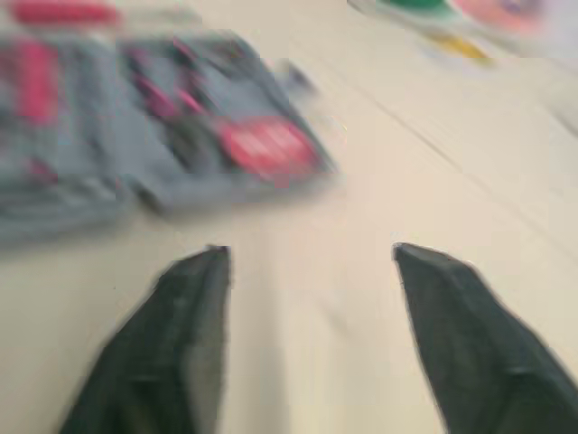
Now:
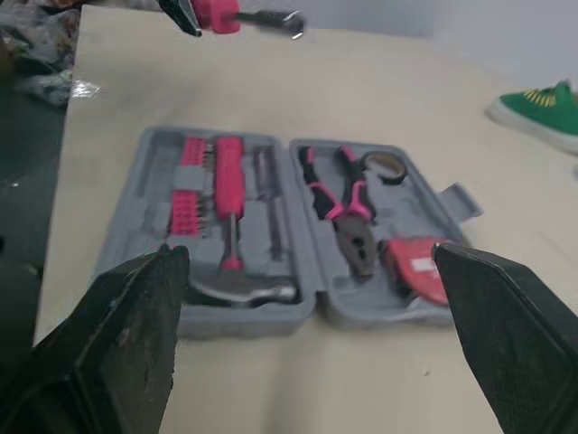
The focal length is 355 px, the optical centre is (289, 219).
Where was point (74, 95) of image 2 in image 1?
out of view
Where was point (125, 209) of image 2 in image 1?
out of view
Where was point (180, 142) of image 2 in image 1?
out of view
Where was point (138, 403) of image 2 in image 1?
on the gripper
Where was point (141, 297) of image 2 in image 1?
on the gripper
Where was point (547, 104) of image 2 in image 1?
out of view
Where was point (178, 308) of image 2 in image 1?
on the gripper
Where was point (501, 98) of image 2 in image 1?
out of view
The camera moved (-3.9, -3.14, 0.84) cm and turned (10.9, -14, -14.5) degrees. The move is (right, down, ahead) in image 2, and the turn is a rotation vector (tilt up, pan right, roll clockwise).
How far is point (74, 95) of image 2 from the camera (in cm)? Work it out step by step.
Match in image 1: out of view, so can't triangulate
Depth ~ 36.3 cm
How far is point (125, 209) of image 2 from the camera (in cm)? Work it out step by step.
Match in image 1: out of view, so can't triangulate
Depth ~ 23.0 cm
